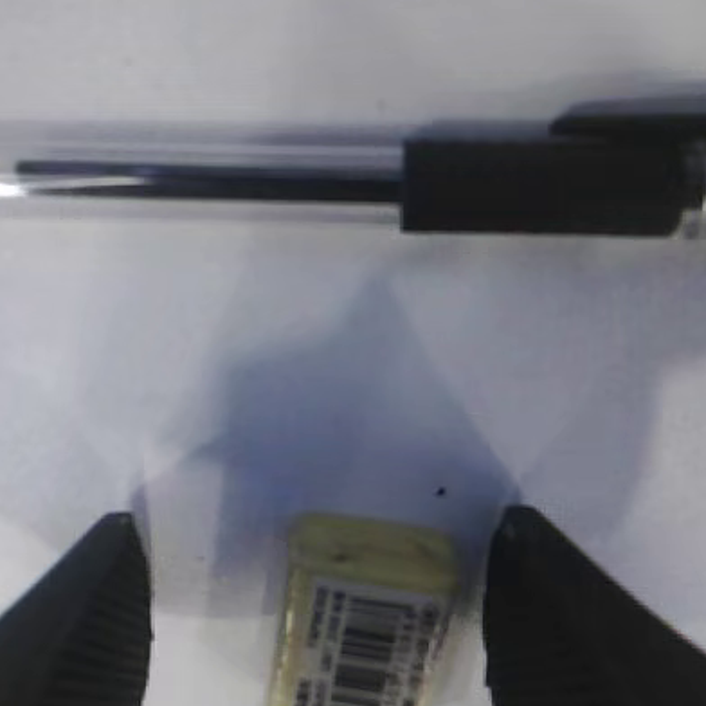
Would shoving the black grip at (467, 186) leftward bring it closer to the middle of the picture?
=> Yes
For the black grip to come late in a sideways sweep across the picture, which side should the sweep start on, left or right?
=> Left
